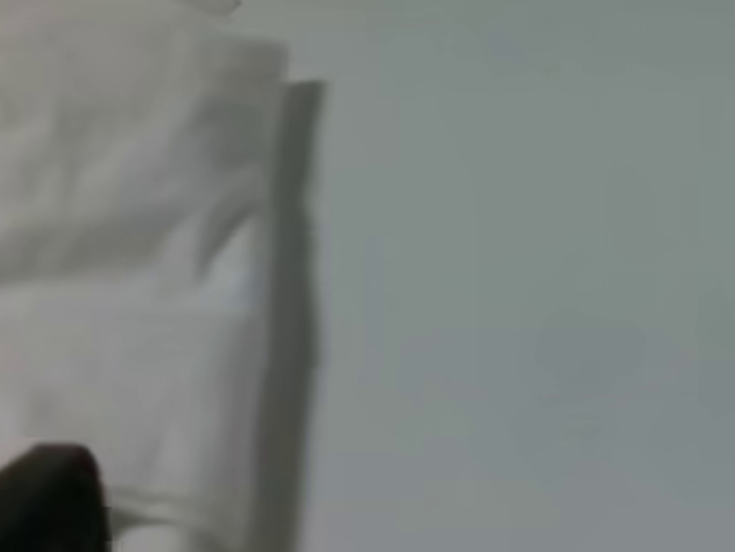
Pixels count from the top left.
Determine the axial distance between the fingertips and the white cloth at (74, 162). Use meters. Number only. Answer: 0.302
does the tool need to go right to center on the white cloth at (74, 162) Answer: No.
